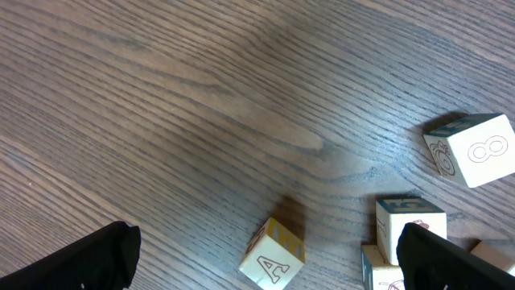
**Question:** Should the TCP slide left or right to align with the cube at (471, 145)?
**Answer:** right

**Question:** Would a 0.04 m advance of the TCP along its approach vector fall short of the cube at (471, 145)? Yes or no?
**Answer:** Yes.

